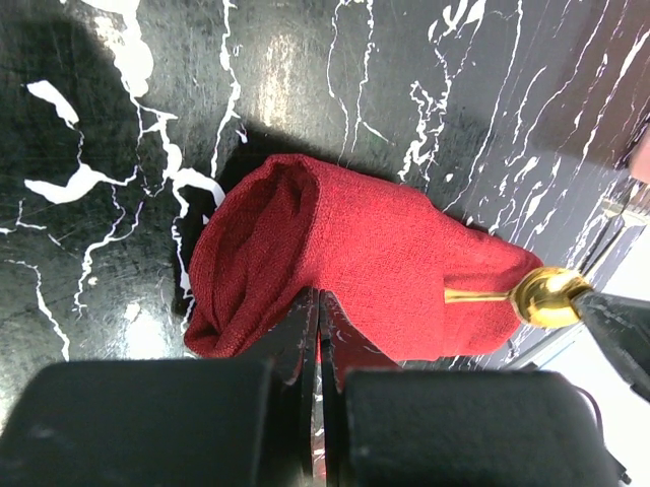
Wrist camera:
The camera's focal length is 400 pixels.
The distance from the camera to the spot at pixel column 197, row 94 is 0.106 m.
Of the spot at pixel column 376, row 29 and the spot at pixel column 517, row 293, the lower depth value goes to the spot at pixel column 376, row 29.
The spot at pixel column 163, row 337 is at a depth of 0.143 m.
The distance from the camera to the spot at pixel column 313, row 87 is 0.127 m.
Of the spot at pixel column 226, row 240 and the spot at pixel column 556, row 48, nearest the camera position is the spot at pixel column 226, row 240.
